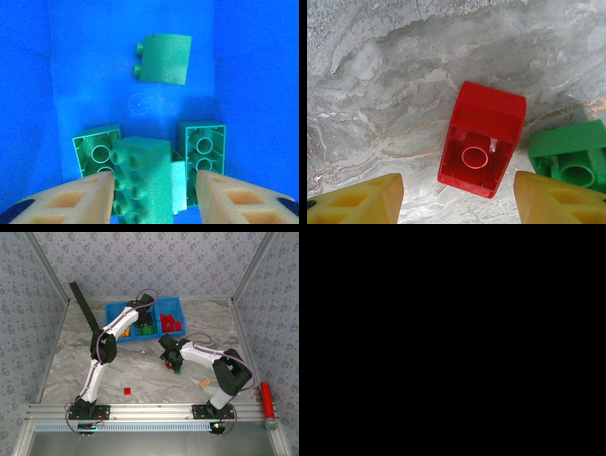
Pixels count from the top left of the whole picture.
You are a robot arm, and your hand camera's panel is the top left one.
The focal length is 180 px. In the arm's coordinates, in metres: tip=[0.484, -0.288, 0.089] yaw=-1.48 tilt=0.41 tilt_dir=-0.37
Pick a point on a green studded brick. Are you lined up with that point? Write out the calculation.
Green studded brick: at (142, 170)
Going straight down, the gripper lands at: (154, 180)
Offset right in the picture ≈ -0.006 m
Offset up in the picture ≈ 0.006 m
Picture right, in the arm's axes = (cos(yaw), sin(yaw)) = (cos(-1.48), sin(-1.48)) = (0.091, -0.996)
Picture up, in the arm's axes = (-sin(yaw), cos(yaw)) = (0.996, 0.091)
Move = offset right × picture right + offset up × picture up = -0.006 × (0.091, -0.996) + 0.006 × (0.996, 0.091) = (0.005, 0.007) m
New position = tip + move = (0.484, -0.288) + (0.005, 0.007) = (0.489, -0.281) m
Distance to move = √(0.005² + 0.007²) = 0.009 m
Lined up (within 0.02 m)? 0.009 < 0.02, so yes
